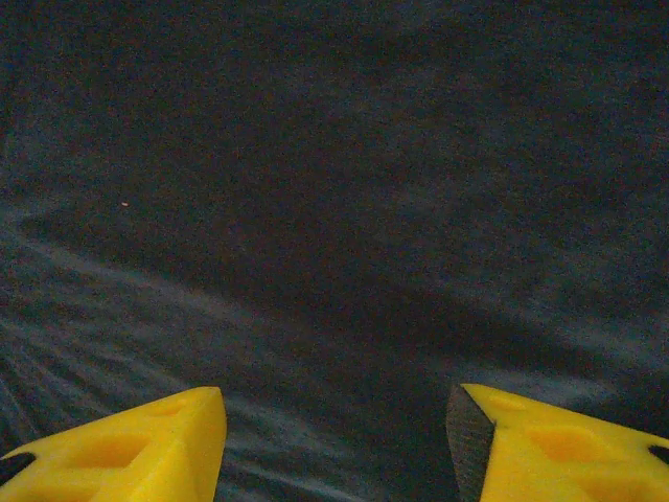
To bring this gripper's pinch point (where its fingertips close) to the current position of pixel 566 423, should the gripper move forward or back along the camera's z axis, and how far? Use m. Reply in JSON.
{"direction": "back", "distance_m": 0.023}

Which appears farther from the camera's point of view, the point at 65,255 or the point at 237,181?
the point at 65,255

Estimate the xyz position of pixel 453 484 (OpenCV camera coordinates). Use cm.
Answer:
(5.8, 10.9, 19.1)

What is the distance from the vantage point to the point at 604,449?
0.063m

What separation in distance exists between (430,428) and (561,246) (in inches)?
3.95

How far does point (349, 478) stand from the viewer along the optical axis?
0.219 metres

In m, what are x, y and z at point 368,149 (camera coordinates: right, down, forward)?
(0.015, -0.040, 0.161)

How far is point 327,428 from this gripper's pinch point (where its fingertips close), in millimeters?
133

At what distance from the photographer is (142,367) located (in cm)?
26.7

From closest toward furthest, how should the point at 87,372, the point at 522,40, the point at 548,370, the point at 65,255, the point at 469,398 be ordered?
1. the point at 469,398
2. the point at 522,40
3. the point at 548,370
4. the point at 65,255
5. the point at 87,372

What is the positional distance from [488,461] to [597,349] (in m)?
0.103

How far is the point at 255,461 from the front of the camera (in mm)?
246

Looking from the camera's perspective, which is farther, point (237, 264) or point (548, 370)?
point (237, 264)

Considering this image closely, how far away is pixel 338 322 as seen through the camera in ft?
0.630

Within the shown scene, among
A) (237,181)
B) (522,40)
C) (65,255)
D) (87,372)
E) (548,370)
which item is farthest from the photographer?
(87,372)

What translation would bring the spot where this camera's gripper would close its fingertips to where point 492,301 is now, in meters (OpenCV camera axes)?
(0.061, -0.016, 0.065)

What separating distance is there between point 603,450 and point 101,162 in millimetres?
243

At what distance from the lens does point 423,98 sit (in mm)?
146

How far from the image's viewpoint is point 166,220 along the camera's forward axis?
8.49 inches

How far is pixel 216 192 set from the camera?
0.647 feet

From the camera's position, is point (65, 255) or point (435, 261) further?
point (65, 255)

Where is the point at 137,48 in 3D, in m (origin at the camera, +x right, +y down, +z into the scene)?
(-0.090, -0.096, 0.191)

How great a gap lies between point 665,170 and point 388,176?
0.088 metres

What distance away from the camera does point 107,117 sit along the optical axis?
0.211 m

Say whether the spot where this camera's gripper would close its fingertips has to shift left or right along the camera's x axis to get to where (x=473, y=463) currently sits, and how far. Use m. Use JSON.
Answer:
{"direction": "right", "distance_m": 0.026}

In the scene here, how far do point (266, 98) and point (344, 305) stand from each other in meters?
0.096

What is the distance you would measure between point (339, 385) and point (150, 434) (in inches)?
5.60
